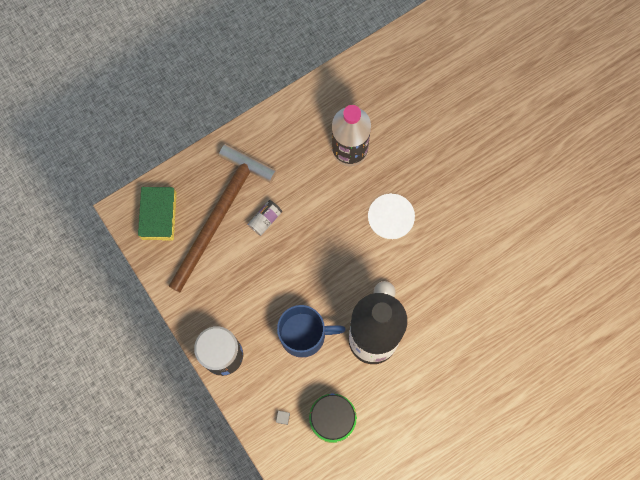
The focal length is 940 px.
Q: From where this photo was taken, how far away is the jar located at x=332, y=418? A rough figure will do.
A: ~1.6 m
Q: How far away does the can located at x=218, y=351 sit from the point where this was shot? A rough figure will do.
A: ~1.6 m
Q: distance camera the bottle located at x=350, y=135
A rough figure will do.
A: ~1.6 m
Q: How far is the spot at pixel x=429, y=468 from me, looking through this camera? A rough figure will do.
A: ~1.6 m
